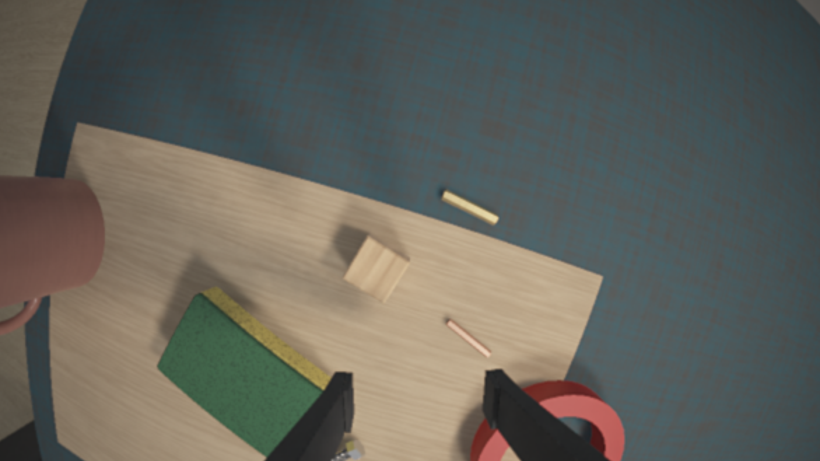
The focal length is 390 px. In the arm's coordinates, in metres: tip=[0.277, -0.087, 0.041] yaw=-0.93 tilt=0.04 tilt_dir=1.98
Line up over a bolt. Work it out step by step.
Bolt: pixel (351, 451)
Going straight down, the gripper lands at: (414, 325)
Gap right in the picture ≈ -0.039 m
Gap up in the picture ≈ -0.083 m
Picture right, in the arm's axes = (cos(yaw), sin(yaw)) = (cos(-0.93), sin(-0.93)) = (0.598, -0.802)
Picture up, in the arm's axes = (-sin(yaw), cos(yaw)) = (0.802, 0.598)
Move = gap right × picture right + gap up × picture up = -0.039 × (0.598, -0.802) + (-0.083) × (0.802, 0.598) = (-0.090, -0.018) m
Target = tip + move = (0.277, -0.087) + (-0.090, -0.018) = (0.187, -0.105) m
Length of the move = √((-0.090)² + (-0.018)²) = 0.092 m
Lined up before the move (within 0.02 m)? 0.092 ≥ 0.02, so no
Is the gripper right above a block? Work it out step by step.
Block: pixel (377, 268)
Going straight down, the gripper lands at: (414, 325)
Gap right in the picture ≈ -0.021 m
Gap up in the picture ≈ 0.038 m
Picture right, in the arm's axes = (cos(yaw), sin(yaw)) = (cos(-0.93), sin(-0.93)) = (0.598, -0.802)
Picture up, in the arm's axes = (-sin(yaw), cos(yaw)) = (0.802, 0.598)
Move = gap right × picture right + gap up × picture up = -0.021 × (0.598, -0.802) + 0.038 × (0.802, 0.598) = (0.018, 0.040) m
Target = tip + move = (0.277, -0.087) + (0.018, 0.040) = (0.295, -0.047) m
Length of the move = √(0.018² + 0.040²) = 0.044 m
Lined up (within 0.02 m)? 0.044 ≥ 0.02, so no
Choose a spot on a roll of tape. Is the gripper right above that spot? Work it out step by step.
Roll of tape: pixel (494, 447)
Going straight down, the gripper lands at: (414, 325)
Gap right in the picture ≈ 0.048 m
Gap up in the picture ≈ -0.072 m
Picture right, in the arm's axes = (cos(yaw), sin(yaw)) = (cos(-0.93), sin(-0.93)) = (0.598, -0.802)
Picture up, in the arm's axes = (-sin(yaw), cos(yaw)) = (0.802, 0.598)
Move = gap right × picture right + gap up × picture up = 0.048 × (0.598, -0.802) + (-0.072) × (0.802, 0.598) = (-0.029, -0.082) m
Target = tip + move = (0.277, -0.087) + (-0.029, -0.082) = (0.248, -0.169) m
Length of the move = √((-0.029)² + (-0.082)²) = 0.087 m
Lined up (within 0.02 m)? 0.087 ≥ 0.02, so no
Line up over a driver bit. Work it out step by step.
Driver bit: pixel (468, 338)
Going straight down, the gripper lands at: (414, 325)
Gap right in the picture ≈ 0.031 m
Gap up in the picture ≈ -0.007 m
Picture right, in the arm's axes = (cos(yaw), sin(yaw)) = (cos(-0.93), sin(-0.93)) = (0.598, -0.802)
Picture up, in the arm's axes = (-sin(yaw), cos(yaw)) = (0.802, 0.598)
Move = gap right × picture right + gap up × picture up = 0.031 × (0.598, -0.802) + (-0.007) × (0.802, 0.598) = (0.013, -0.029) m
Target = tip + move = (0.277, -0.087) + (0.013, -0.029) = (0.290, -0.116) m
Length of the move = √(0.013² + (-0.029)²) = 0.032 m
Lined up before the move (within 0.02 m)? 0.032 ≥ 0.02, so no
